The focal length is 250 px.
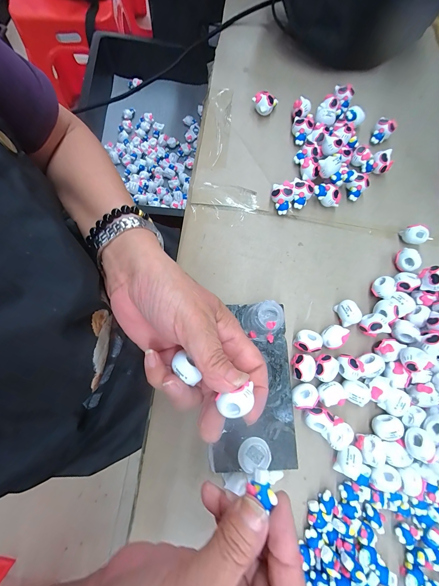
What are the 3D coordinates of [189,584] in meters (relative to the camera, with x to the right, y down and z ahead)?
(-0.014, 0.132, 0.111)

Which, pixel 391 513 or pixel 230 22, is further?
pixel 230 22

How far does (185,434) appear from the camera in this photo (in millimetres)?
237

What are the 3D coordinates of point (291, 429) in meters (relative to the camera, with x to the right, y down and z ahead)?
(0.065, 0.124, 0.223)

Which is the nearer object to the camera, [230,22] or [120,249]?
[120,249]

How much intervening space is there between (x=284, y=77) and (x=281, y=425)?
1.548 feet

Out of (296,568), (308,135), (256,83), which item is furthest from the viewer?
(256,83)

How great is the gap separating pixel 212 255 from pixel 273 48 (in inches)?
13.82

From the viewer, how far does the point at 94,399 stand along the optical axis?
0.244 meters

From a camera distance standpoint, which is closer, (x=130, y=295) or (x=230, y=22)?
(x=130, y=295)

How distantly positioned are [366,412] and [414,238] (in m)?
0.206

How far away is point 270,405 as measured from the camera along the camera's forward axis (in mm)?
228

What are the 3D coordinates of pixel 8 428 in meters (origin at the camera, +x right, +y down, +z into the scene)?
(-0.130, 0.084, 0.152)

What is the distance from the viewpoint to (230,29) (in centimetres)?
35.3

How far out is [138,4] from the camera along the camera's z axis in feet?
3.688

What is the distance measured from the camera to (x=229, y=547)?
0.122 metres

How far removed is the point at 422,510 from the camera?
226mm

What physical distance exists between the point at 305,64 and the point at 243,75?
0.325ft

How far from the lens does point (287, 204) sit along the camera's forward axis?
281 millimetres

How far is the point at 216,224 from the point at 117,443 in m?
0.323

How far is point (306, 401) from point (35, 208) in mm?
268

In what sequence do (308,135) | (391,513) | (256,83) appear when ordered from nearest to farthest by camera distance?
1. (391,513)
2. (308,135)
3. (256,83)

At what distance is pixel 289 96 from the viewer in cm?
33.9
